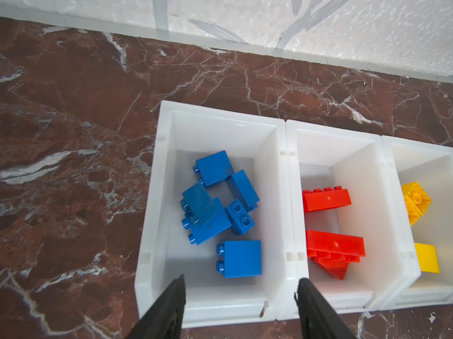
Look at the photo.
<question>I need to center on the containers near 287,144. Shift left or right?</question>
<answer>right</answer>
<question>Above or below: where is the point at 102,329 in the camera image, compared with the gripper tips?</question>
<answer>below</answer>
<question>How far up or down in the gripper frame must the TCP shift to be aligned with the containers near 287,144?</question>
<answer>up by 2.5 cm</answer>
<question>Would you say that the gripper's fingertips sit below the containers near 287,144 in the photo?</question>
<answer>yes</answer>
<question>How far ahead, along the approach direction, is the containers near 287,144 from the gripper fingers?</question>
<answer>around 12.8 cm</answer>
